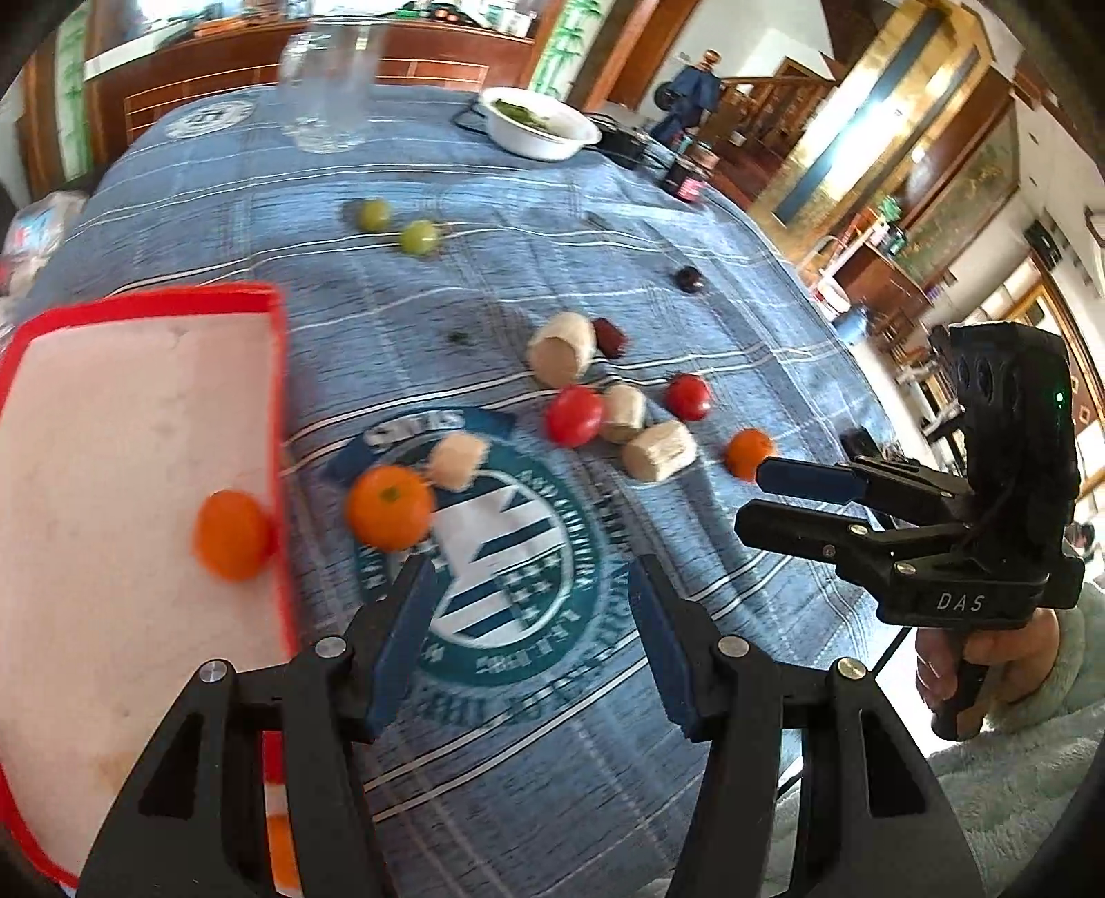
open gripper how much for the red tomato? 3.1 centimetres
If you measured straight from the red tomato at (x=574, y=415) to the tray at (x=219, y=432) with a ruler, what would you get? 17.9 centimetres
